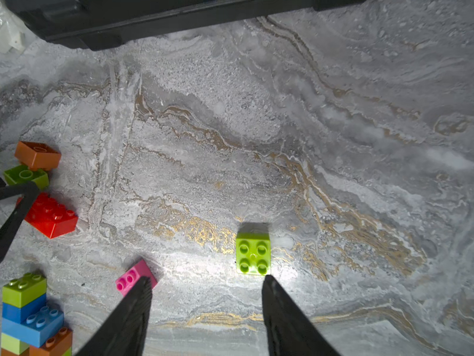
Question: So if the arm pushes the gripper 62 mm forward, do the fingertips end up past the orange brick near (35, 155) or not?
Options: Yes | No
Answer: No

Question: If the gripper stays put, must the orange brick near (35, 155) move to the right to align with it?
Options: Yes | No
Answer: Yes

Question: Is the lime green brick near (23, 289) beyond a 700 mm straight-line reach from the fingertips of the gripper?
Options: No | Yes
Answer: No

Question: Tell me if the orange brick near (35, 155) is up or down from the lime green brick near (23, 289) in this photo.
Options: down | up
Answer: up

